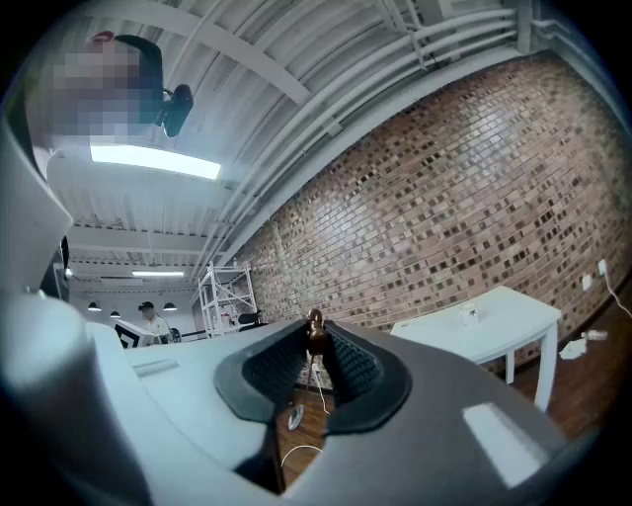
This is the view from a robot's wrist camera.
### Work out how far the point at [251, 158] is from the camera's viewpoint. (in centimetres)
169.4 centimetres.

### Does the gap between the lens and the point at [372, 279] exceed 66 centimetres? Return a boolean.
True

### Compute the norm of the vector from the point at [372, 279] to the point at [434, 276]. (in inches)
17.8 inches.

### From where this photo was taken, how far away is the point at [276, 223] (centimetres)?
194.7 centimetres.

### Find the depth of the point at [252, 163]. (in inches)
69.5 inches.

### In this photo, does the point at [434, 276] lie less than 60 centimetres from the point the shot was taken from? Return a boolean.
False

